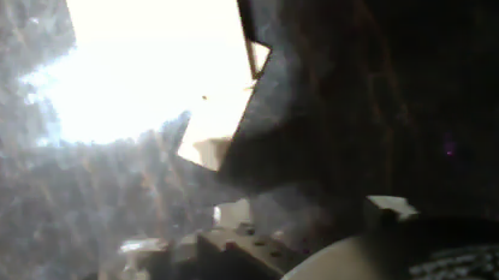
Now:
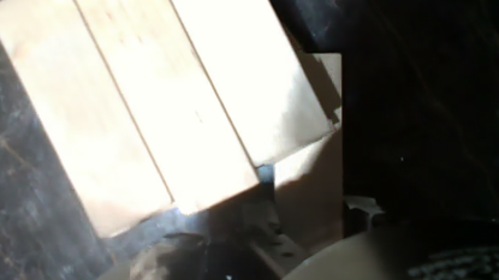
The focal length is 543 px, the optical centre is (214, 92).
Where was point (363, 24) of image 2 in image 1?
[287, 33]
